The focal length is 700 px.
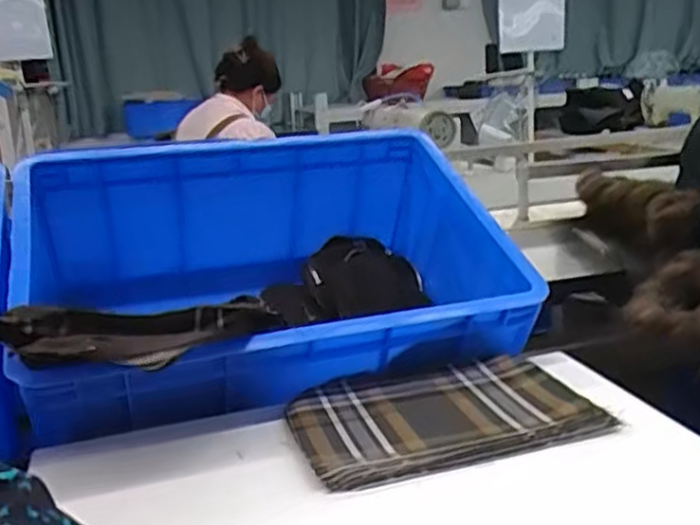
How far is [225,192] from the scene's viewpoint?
0.917 metres

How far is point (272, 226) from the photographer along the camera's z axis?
3.162ft

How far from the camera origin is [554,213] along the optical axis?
1.219 m

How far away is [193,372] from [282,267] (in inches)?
15.55

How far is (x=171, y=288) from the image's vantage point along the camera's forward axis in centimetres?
99.4

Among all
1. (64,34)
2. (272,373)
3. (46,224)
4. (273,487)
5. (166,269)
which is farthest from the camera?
(64,34)

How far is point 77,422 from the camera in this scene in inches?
23.98

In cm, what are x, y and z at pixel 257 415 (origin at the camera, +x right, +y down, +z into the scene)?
(-8.7, 14.3, 65.8)

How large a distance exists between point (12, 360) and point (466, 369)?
16.24 inches

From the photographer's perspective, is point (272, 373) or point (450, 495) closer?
point (450, 495)

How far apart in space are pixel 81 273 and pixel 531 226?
711 millimetres

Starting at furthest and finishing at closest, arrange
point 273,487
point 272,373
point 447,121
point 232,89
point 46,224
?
point 232,89 > point 447,121 > point 46,224 > point 272,373 > point 273,487

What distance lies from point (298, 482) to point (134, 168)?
18.48 inches

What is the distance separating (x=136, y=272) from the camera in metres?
0.957

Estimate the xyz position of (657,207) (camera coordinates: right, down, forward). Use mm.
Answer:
(460, -83, 1051)

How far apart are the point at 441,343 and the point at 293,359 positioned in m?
0.156

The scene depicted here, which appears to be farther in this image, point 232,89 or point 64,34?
point 232,89

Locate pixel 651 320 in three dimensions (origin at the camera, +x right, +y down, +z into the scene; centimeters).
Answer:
(40.0, 7.7, 93.3)

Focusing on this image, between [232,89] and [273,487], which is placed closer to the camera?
[273,487]

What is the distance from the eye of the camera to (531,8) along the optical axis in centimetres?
218.0

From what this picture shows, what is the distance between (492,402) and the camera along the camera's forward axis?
2.106 feet

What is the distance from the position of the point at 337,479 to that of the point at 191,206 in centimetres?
48.3

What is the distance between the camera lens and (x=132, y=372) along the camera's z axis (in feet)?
1.953
